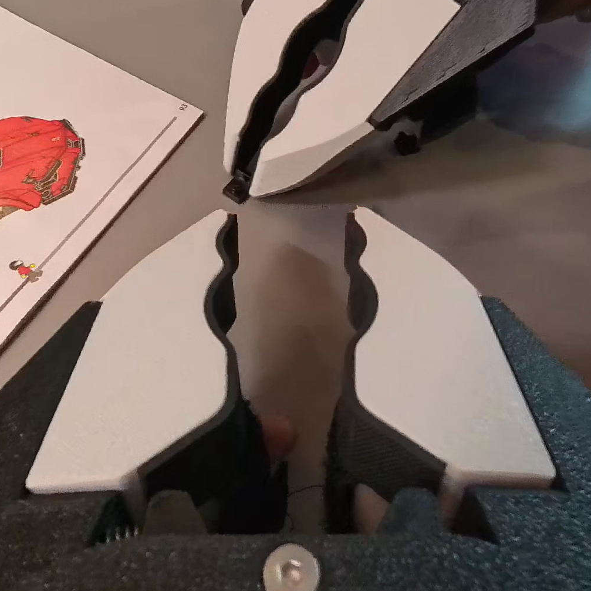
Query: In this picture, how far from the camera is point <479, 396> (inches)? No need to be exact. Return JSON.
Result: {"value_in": 3}
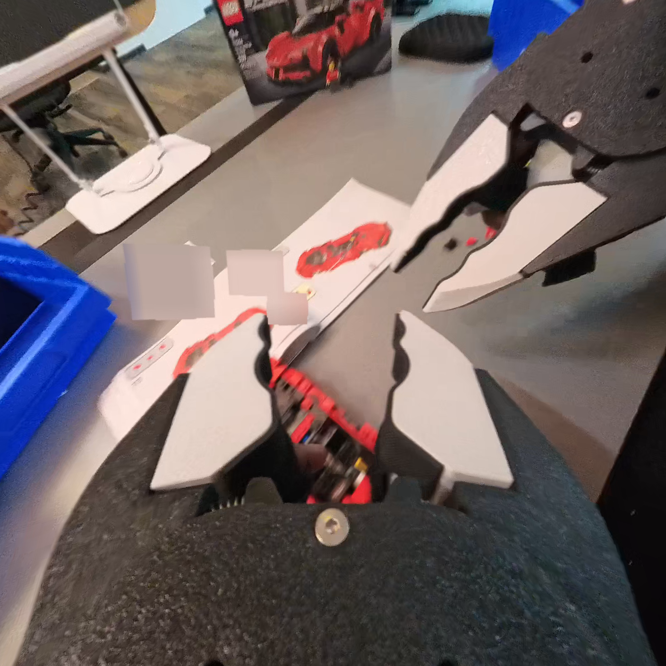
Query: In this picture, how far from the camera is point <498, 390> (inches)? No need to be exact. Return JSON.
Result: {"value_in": 3}
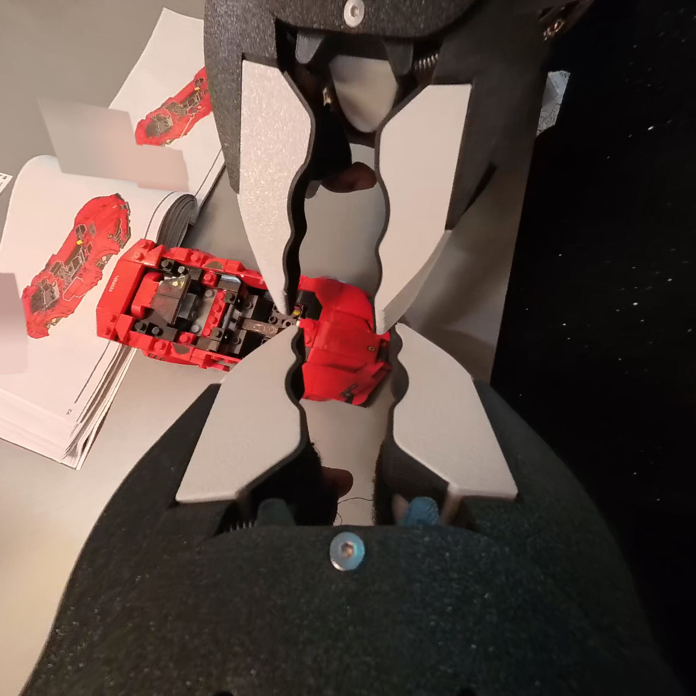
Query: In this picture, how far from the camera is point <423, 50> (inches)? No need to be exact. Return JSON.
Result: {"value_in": 4}
